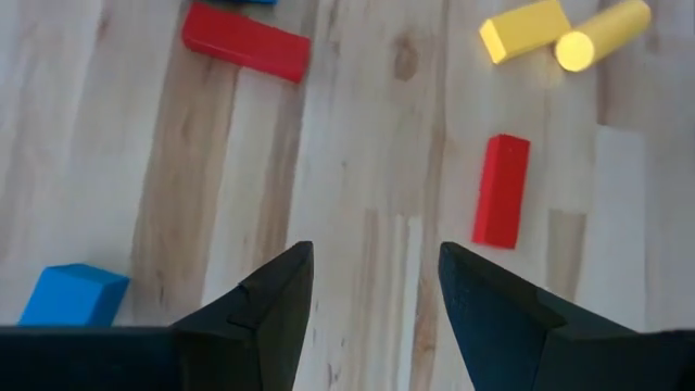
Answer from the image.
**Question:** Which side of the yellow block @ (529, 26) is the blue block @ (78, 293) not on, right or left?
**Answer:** Right.

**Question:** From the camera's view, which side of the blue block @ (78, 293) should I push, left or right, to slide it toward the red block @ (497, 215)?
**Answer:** Left.

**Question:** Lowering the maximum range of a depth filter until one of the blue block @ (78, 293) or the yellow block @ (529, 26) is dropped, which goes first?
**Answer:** The yellow block.

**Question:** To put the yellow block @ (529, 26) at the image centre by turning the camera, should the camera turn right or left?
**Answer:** Right.

